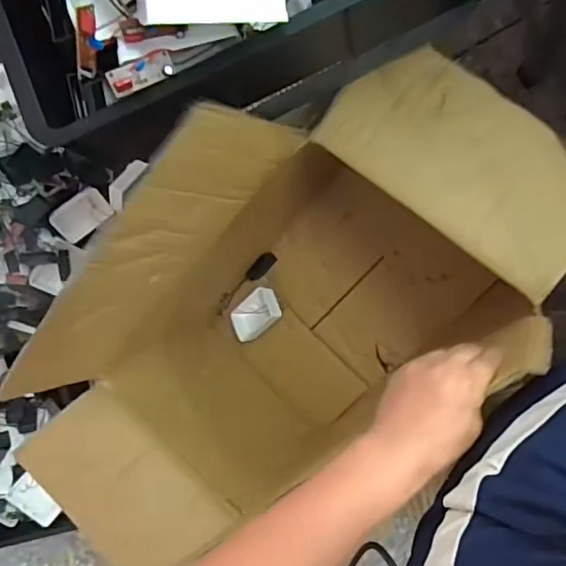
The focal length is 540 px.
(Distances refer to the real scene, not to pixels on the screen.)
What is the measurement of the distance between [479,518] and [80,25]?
396mm

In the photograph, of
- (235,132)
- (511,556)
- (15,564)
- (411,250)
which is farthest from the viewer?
(15,564)

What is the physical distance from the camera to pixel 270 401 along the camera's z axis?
88.6cm

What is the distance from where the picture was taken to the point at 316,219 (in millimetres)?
815

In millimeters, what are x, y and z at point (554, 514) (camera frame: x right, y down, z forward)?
(161, 137, 302)

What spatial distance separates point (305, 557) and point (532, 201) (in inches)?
14.22

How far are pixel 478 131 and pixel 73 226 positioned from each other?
26.77 inches

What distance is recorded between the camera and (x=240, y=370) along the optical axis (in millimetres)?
883

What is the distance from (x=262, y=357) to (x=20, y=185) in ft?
1.535

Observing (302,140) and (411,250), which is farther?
(411,250)

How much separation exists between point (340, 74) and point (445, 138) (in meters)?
0.112

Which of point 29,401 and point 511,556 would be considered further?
point 29,401

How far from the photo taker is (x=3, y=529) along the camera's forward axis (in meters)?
1.003

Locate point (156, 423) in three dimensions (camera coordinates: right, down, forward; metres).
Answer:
(-0.178, 0.200, 0.759)

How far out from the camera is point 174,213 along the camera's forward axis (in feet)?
1.652

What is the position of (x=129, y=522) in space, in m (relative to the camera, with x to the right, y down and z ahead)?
(-0.188, 0.296, 0.655)

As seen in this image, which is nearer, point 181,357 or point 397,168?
point 397,168

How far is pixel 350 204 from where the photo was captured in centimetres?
78.3

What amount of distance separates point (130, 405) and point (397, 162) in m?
0.491

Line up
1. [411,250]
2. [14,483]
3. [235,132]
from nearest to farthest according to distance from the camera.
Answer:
1. [235,132]
2. [411,250]
3. [14,483]

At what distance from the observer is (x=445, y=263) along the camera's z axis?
743mm

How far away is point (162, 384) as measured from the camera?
2.592 feet

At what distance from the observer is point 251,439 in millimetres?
838
